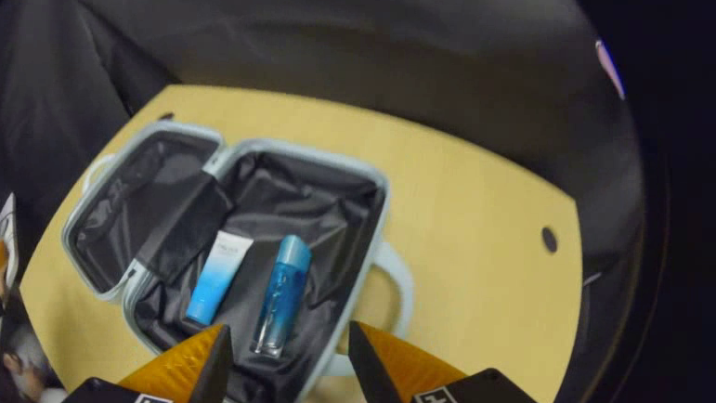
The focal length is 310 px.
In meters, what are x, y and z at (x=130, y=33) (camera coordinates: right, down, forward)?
(-0.417, -0.417, 0.402)

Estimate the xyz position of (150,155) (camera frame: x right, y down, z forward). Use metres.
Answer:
(-0.309, -0.091, 0.386)

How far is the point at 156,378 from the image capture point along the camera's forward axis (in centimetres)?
7.3

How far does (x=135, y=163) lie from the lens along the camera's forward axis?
373 mm

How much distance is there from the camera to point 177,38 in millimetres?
460

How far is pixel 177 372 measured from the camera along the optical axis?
3.15 inches

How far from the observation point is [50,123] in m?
0.489

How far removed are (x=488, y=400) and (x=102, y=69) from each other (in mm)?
817

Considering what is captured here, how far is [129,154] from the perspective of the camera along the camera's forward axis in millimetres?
374

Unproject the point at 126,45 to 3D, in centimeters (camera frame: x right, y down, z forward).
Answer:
(-44.0, -40.1, 42.1)

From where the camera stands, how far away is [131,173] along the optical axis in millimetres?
365

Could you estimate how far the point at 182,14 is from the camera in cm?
41.2

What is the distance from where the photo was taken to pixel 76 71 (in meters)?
0.409
